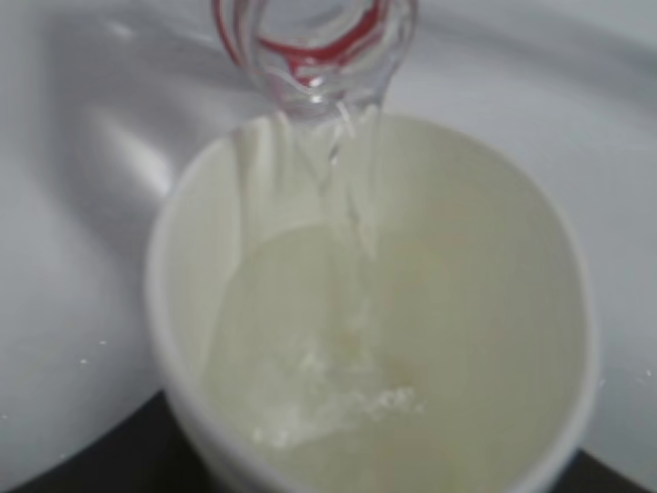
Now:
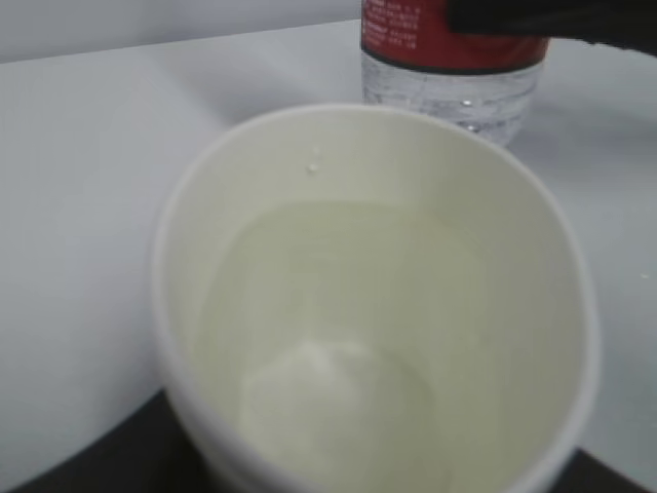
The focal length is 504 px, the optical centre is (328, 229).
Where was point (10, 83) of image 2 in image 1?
out of view
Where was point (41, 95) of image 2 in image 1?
out of view
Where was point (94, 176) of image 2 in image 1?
out of view
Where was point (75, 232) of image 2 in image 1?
out of view
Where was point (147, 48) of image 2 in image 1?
out of view
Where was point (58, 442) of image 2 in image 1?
out of view
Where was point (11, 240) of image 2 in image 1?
out of view
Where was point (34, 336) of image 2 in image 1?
out of view
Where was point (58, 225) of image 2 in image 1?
out of view
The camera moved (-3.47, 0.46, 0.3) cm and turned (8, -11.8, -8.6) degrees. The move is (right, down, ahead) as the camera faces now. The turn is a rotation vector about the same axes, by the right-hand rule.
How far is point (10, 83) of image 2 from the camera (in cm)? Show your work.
Same point in image 1: out of view, so can't triangulate
Depth ≈ 27.7 cm
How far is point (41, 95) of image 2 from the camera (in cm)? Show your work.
Same point in image 1: out of view, so can't triangulate
Depth ≈ 27.1 cm
